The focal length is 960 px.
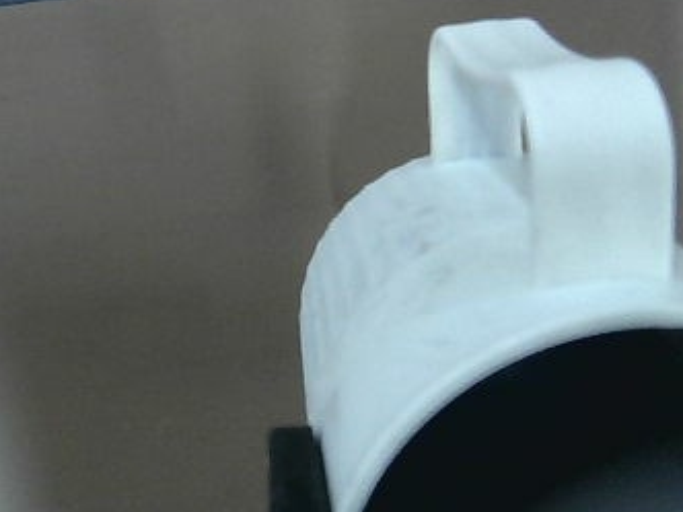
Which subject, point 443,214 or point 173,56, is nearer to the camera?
point 443,214

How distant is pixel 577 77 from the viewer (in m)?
0.15

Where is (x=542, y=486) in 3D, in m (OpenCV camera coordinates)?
(0.041, 0.047, 0.208)

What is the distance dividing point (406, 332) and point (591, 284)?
0.095 ft

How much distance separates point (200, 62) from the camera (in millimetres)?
255

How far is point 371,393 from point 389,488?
72 mm

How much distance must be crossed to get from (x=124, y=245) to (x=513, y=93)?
147mm

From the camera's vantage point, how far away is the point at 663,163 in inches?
5.72

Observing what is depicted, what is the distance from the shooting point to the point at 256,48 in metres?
0.26

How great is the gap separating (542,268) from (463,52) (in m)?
0.05

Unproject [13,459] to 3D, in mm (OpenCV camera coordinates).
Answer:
(-95, 59, 275)

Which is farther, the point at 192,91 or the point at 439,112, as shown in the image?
the point at 192,91

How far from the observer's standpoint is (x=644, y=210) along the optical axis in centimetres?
14.8

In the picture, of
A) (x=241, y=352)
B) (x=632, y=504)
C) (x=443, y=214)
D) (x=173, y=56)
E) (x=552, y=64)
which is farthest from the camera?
(x=241, y=352)

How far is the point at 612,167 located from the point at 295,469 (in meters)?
0.06

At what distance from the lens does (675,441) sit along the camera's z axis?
0.20 m

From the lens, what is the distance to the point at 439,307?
0.15 metres

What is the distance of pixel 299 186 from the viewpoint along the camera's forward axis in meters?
0.27

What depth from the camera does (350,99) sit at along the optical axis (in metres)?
0.26

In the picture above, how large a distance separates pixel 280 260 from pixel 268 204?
1.6 centimetres

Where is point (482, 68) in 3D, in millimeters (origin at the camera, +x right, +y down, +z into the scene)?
(24, -32, 165)

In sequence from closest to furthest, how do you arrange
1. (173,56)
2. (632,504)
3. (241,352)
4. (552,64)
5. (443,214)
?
(552,64) < (443,214) < (632,504) < (173,56) < (241,352)

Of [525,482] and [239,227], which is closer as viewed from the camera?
[525,482]
